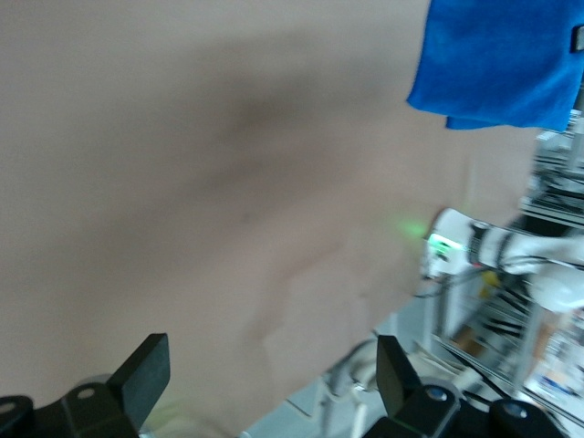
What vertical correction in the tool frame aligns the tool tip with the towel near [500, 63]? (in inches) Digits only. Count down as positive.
-8.4

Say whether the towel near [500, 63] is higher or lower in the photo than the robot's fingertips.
higher

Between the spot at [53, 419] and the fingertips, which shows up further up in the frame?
the fingertips

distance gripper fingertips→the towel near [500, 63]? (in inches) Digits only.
15.4

